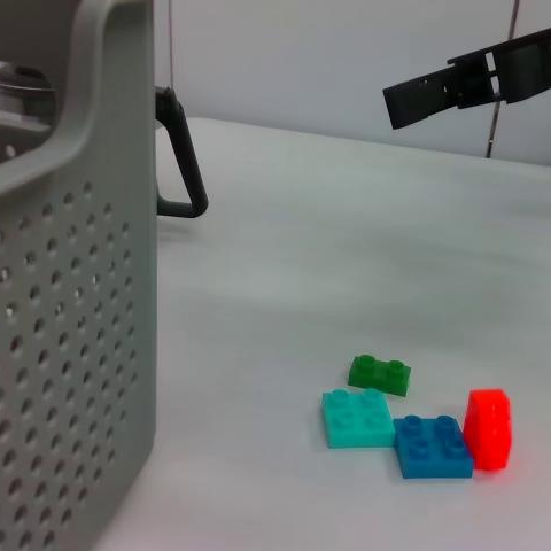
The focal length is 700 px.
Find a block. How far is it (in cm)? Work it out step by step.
Pixel: (431, 447)
Edge pixels: (395, 447), (466, 447)
Size in pixels = 466 - 395 = 71 px
Real size ≈ 3.2 cm
Depth = focal length * real size / size in pixels = 700 * 3.2 / 71 = 31.5 cm
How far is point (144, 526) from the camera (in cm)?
28.1
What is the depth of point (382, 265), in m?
0.518
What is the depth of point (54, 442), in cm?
21.6
